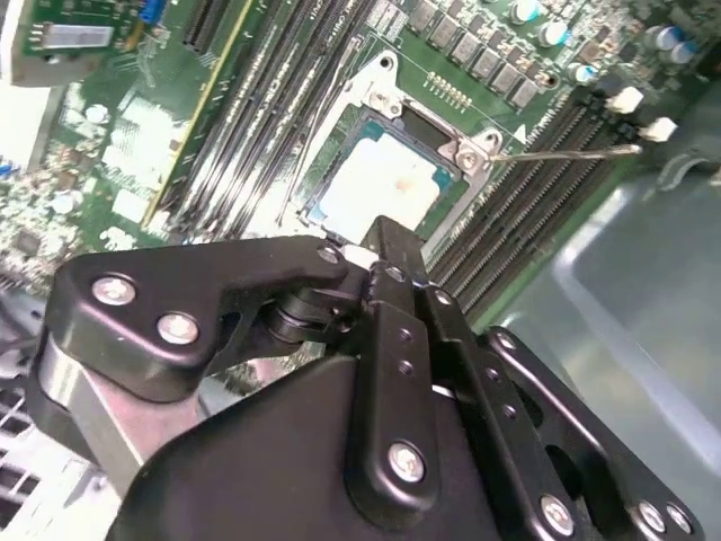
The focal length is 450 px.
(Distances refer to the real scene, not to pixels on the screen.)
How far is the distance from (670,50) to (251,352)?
198mm

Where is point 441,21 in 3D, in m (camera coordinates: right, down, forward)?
(0.032, -0.095, 0.171)

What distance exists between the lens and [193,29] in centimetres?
16.9

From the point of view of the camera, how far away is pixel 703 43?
0.181 metres

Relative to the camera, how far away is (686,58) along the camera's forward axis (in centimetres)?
17.6

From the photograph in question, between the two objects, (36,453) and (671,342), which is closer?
(671,342)

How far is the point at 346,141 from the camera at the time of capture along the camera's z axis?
0.637 feet

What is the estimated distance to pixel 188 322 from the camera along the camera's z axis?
0.071 m

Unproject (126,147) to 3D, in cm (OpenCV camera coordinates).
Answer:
(-10.4, -5.4, 19.9)

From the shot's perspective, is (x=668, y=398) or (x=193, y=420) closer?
(x=193, y=420)

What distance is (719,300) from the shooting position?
0.478ft

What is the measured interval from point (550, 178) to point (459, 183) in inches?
1.69

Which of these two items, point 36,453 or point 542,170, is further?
point 36,453

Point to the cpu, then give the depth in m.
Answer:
[381, 187], 0.200 m

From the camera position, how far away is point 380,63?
184 mm

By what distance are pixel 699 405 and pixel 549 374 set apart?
0.197ft

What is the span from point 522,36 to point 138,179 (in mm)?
179

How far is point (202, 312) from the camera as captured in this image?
0.074 metres
